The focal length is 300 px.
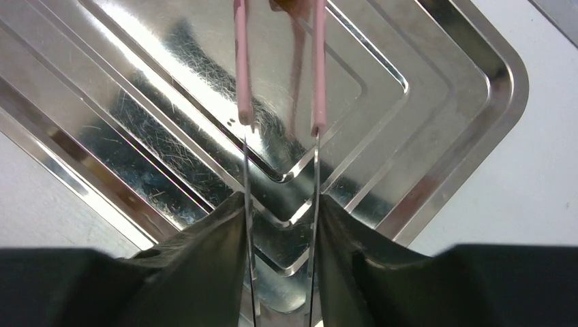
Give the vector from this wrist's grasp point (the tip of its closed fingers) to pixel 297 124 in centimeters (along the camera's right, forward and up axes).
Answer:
(1.0, 4.5, 4.4)

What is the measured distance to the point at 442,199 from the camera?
0.199m

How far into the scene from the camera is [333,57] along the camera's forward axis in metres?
0.196

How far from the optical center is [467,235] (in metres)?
0.210

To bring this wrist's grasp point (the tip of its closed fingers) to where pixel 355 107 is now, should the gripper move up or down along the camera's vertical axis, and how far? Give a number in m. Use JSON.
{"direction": "up", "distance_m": 0.056}

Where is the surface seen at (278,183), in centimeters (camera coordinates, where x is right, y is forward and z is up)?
(-0.5, 19.4, -1.3)

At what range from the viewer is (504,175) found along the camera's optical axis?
0.211 meters

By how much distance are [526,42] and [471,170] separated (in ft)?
0.342

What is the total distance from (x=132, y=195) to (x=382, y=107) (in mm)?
172

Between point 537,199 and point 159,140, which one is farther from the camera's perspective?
point 537,199

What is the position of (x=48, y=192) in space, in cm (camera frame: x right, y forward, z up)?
(-14.8, 18.1, -1.8)

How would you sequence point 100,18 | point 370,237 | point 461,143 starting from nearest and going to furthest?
point 370,237
point 100,18
point 461,143

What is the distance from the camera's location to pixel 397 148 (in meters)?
0.202

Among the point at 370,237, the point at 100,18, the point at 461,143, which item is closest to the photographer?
the point at 370,237

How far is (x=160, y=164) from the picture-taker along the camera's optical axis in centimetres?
18.6

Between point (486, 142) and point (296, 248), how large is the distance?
149mm

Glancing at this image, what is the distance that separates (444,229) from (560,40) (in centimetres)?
16.3

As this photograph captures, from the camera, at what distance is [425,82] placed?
203 mm

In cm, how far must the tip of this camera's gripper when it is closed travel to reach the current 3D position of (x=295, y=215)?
5.1

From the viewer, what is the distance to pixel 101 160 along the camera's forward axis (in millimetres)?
182

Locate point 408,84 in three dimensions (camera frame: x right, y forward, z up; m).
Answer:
(0.083, 0.201, 0.054)

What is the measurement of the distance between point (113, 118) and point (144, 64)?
3.9 cm

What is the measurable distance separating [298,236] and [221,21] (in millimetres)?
148

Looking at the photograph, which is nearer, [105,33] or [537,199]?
[105,33]

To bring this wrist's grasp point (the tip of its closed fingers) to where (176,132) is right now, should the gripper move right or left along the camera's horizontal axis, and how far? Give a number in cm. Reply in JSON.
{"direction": "left", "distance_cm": 6.7}

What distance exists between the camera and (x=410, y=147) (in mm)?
203
